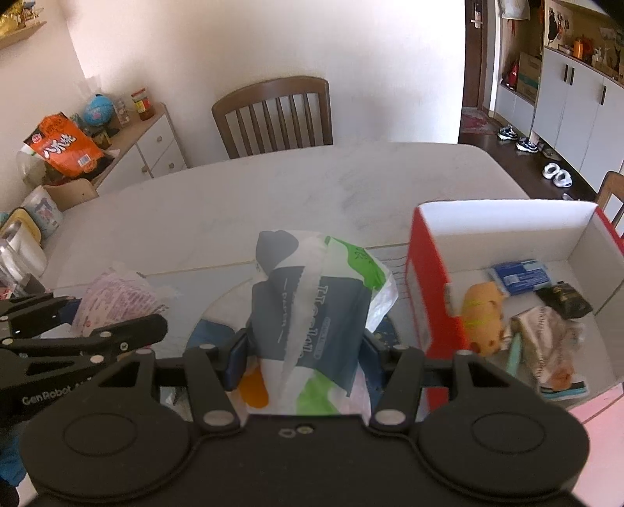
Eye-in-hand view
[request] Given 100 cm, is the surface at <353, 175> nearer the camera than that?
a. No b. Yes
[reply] b
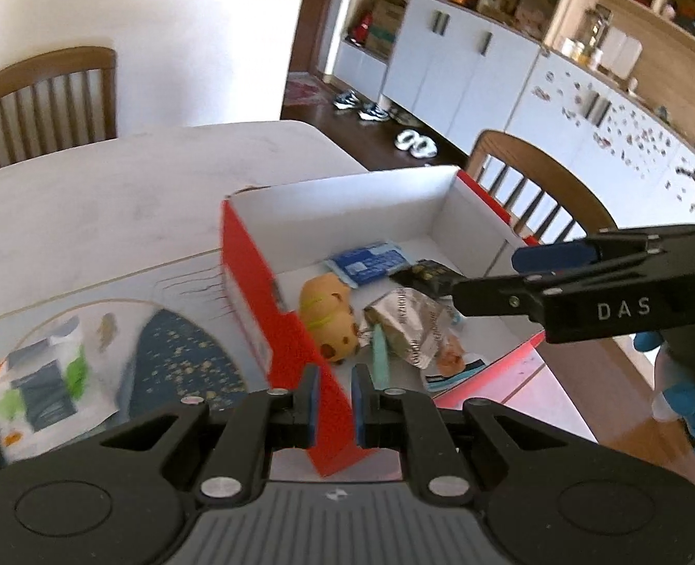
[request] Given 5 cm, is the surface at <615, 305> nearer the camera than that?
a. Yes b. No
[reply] b
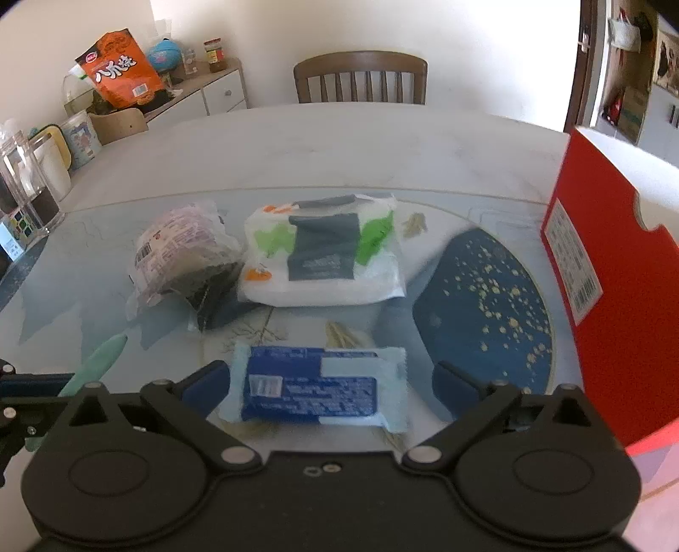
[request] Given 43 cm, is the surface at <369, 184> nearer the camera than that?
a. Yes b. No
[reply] a
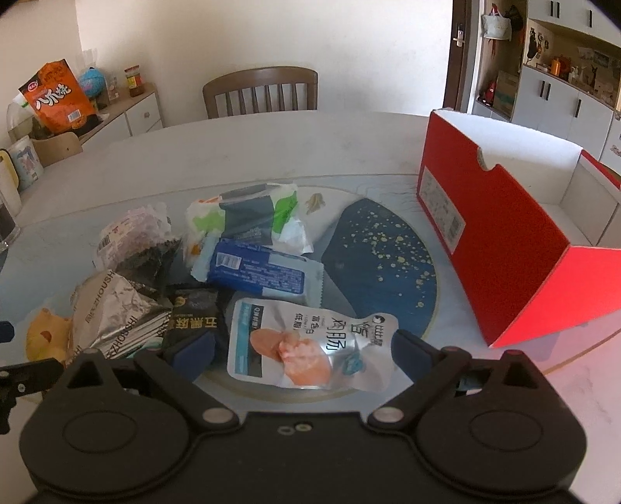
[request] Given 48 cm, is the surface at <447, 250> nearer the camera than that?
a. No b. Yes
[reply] b
